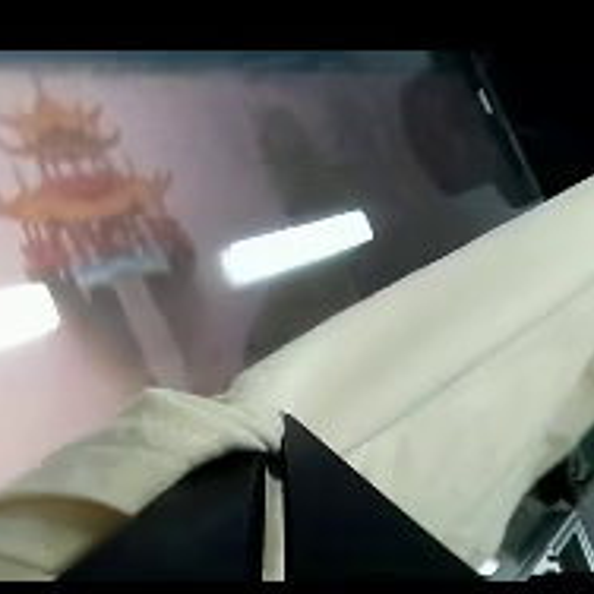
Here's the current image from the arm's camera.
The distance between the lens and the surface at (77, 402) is 534 mm.
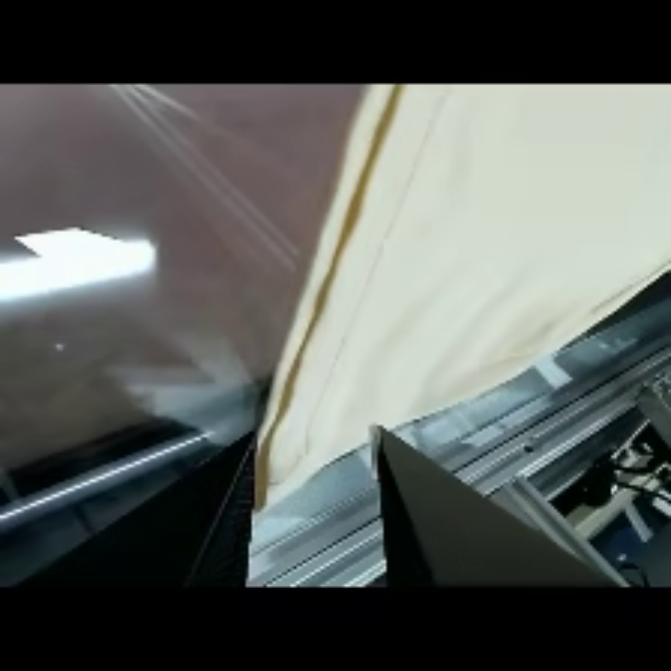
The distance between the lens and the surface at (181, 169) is 154 mm.
